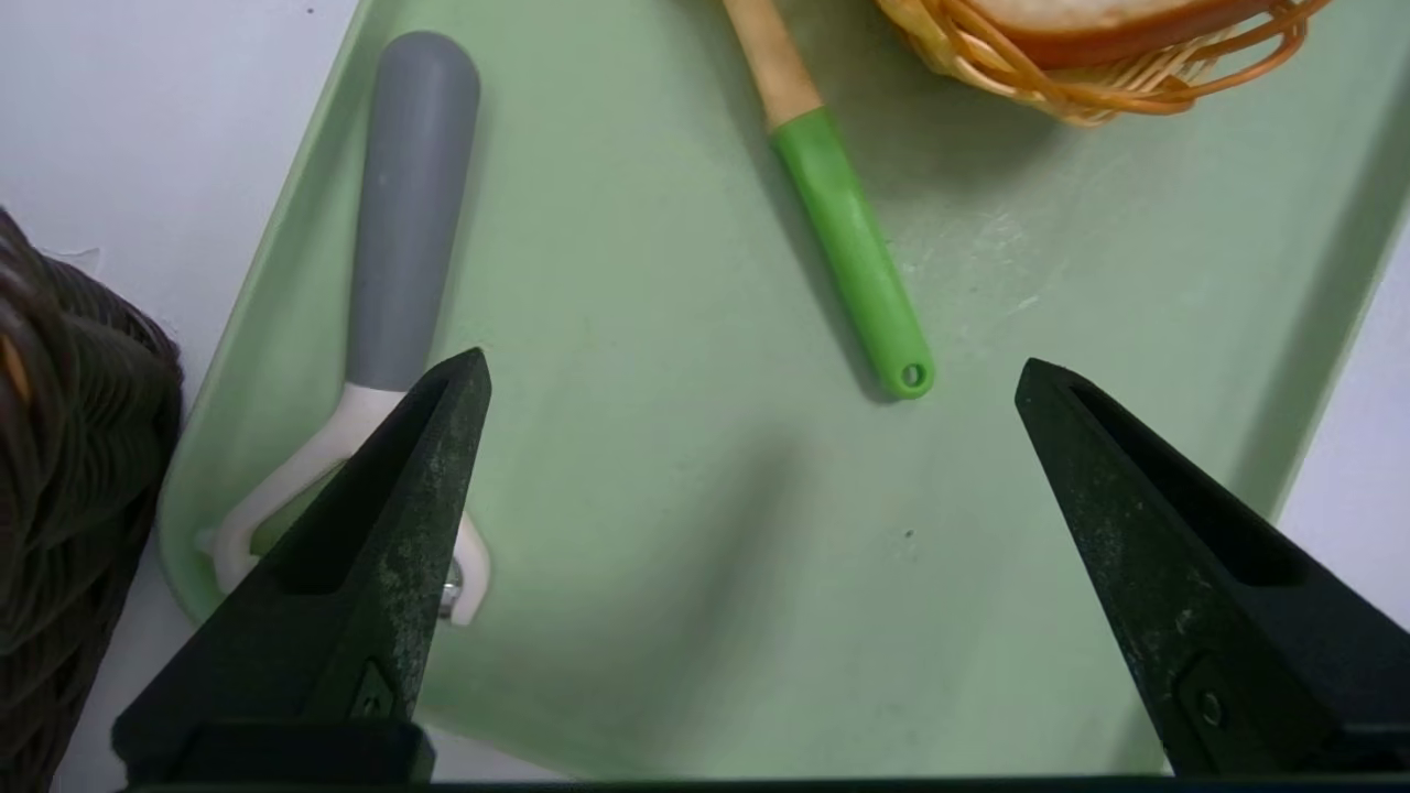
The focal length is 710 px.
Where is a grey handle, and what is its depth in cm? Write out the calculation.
Pixel: (427, 80)
Endpoints: (360, 203), (458, 219)
Apparent size = sqrt((458 - 360)^2 + (219 - 203)^2) = 99 px
Real size ≈ 2.2 cm
Depth = focal length * real size / apparent size = 710 * 2.2 / 99 = 15.8 cm
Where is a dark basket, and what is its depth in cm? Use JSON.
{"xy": [100, 510], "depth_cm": 14.5}
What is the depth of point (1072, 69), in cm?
14.8
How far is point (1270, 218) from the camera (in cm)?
19.5
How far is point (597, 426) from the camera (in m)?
0.189
